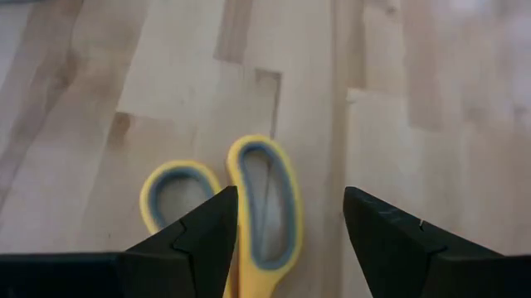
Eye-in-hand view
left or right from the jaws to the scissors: left
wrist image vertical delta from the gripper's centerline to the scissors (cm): down 3.4
